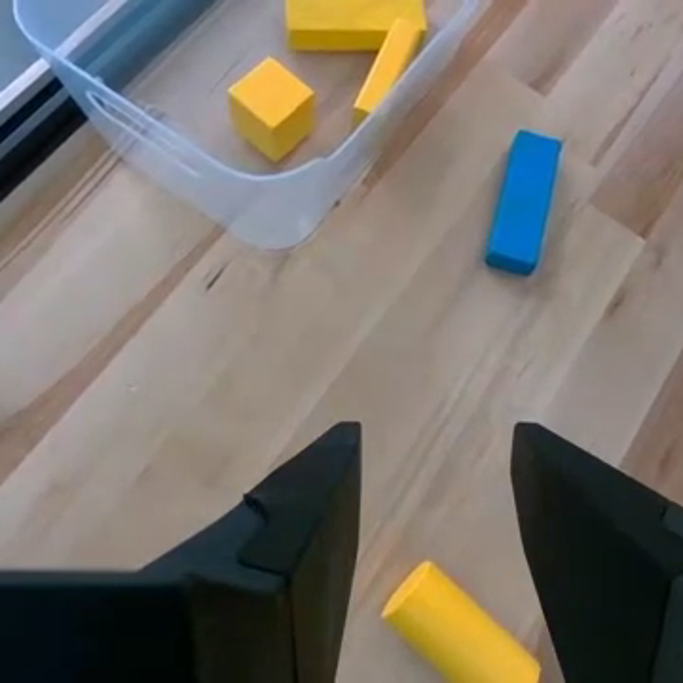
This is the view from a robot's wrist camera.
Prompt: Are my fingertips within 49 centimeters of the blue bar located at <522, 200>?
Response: Yes

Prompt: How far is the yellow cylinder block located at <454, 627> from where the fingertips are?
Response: 0.158 meters

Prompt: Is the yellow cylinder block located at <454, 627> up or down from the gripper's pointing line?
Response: Down

